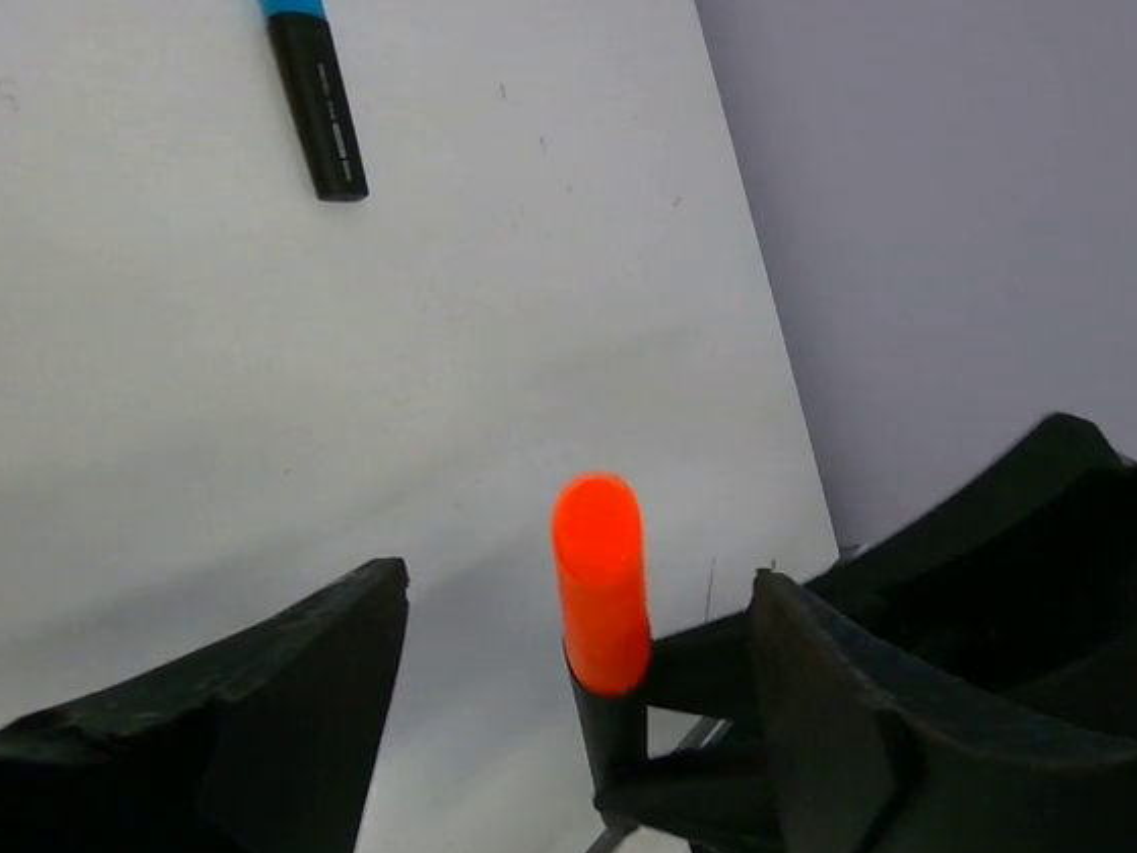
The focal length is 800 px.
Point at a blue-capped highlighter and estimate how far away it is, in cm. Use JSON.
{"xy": [323, 122], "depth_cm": 33.0}
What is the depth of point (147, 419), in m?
0.271
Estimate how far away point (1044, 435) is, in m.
0.165
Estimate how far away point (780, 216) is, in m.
0.708
